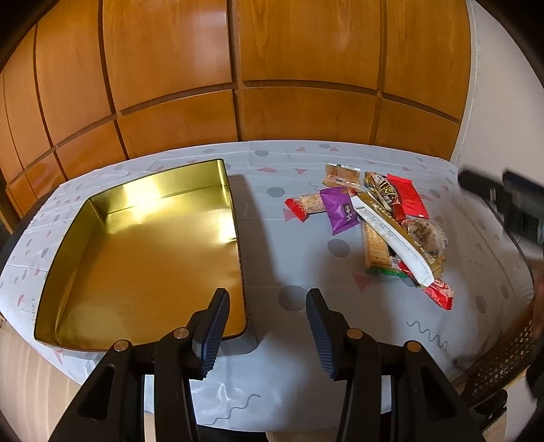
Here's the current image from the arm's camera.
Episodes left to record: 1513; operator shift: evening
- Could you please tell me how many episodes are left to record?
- 1513 episodes
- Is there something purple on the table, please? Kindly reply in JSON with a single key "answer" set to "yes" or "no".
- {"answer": "yes"}
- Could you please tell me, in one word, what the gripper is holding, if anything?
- Nothing
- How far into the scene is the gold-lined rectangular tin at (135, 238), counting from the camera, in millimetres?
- About 271 mm
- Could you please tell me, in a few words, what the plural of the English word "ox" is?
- It is "oxen"
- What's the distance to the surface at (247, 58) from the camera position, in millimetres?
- About 366 mm
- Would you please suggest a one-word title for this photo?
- Tabletop
